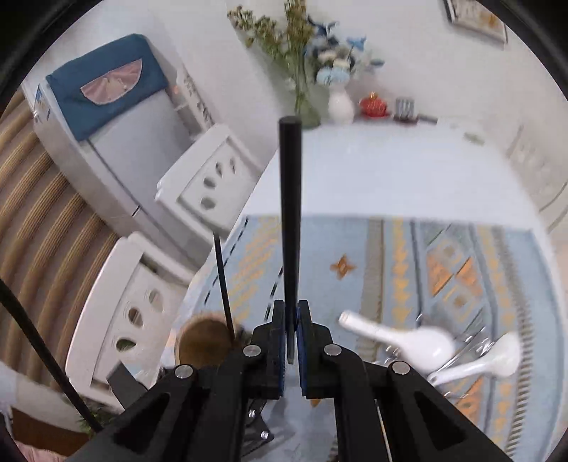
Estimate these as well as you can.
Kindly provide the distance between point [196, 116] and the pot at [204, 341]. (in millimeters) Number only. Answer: 816
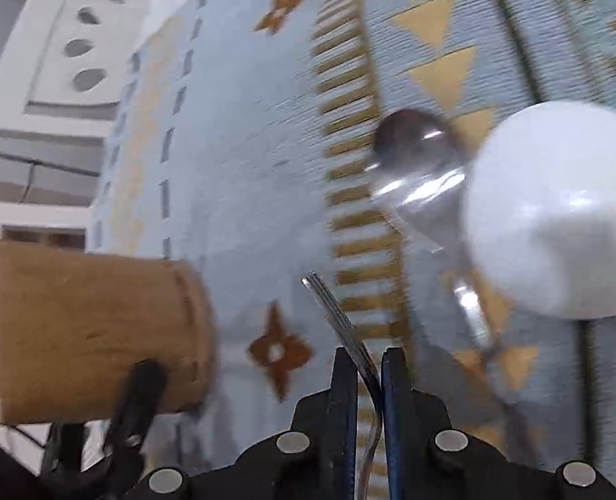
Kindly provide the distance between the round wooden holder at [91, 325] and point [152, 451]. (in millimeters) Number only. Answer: 143
